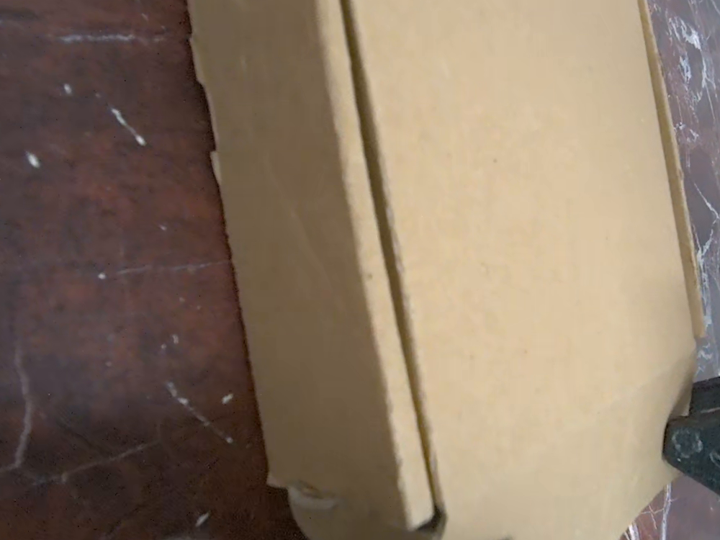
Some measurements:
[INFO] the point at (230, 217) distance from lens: 11.6 cm
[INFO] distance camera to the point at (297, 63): 9.1 cm
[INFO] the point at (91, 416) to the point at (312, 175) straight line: 5.9 cm
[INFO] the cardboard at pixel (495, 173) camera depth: 10.6 cm
